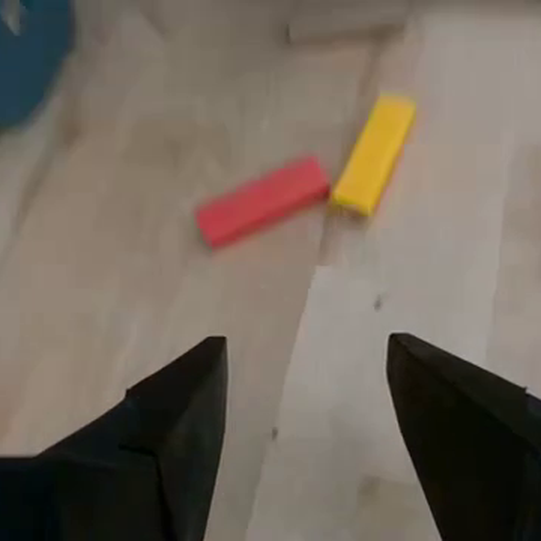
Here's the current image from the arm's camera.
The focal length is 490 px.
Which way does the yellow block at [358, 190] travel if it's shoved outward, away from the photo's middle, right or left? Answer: Right
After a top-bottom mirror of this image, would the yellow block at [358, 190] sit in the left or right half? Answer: Right
